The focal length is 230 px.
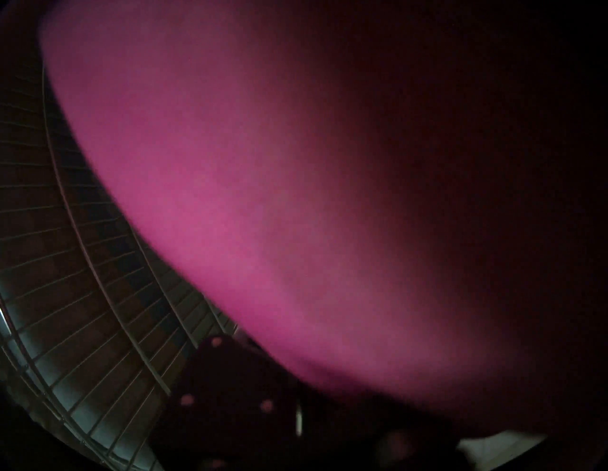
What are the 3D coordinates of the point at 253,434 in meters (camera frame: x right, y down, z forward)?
(-0.011, 0.046, 0.047)

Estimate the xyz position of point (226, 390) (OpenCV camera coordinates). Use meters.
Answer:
(-0.021, 0.043, 0.058)

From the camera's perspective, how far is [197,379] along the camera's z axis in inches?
2.37

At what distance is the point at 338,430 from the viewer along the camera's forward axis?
46mm

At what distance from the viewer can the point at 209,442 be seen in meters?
0.043

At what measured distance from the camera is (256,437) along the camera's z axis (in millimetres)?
46

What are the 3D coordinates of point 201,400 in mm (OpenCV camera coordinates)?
(-26, 43, 54)

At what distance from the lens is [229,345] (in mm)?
73

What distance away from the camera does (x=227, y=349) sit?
72mm

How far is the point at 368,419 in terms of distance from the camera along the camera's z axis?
0.157 feet

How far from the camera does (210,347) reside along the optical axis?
72 mm

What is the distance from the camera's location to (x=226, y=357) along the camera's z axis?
2.72 inches
